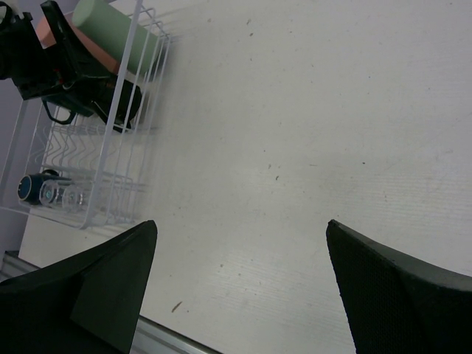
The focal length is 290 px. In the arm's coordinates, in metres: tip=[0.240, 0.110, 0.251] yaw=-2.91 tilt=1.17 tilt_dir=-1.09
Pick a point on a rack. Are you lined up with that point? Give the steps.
Rack: at (104, 160)
Going straight down, the gripper lands at: (338, 234)
Error right in the image ≈ -0.320 m
Error up in the image ≈ 0.115 m
Image right, in the arm's axes = (cos(yaw), sin(yaw)) = (cos(-2.91), sin(-2.91)) = (-0.973, -0.230)
Image up, in the arm's axes = (-sin(yaw), cos(yaw)) = (0.230, -0.973)
Move = error right × image right + error up × image up = -0.320 × (-0.973, -0.230) + 0.115 × (0.230, -0.973) = (0.338, -0.038) m
New position = tip + move = (0.240, 0.110) + (0.338, -0.038) = (0.578, 0.072) m
Distance to move = √(0.338² + (-0.038)²) = 0.340 m
Lined up (within 0.02 m)? 0.340 ≥ 0.02, so no
